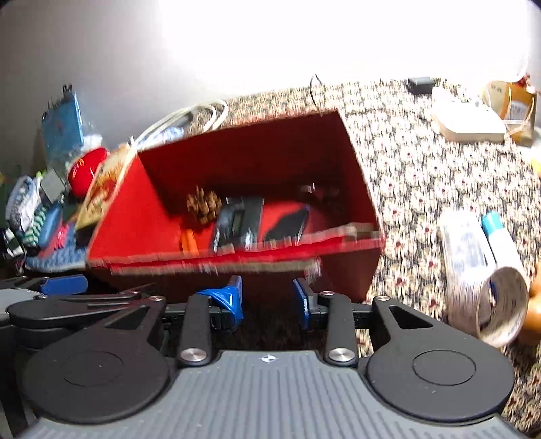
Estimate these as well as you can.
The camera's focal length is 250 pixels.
Question: Camera distance of the red box seen at (x=267, y=159) (centimetres)?
Answer: 33.3

Question: Depth reading at the pine cone seen at (x=205, y=208) (centimetres)?
Answer: 34.7

Question: Measure the width of the pine cone seen at (x=205, y=208) from the image. Report lengths in centimetres.
Answer: 4.6

Question: How distant is the red box seen at (x=267, y=159) from the pine cone seen at (x=205, y=208) (centimetres)?
Answer: 10.9

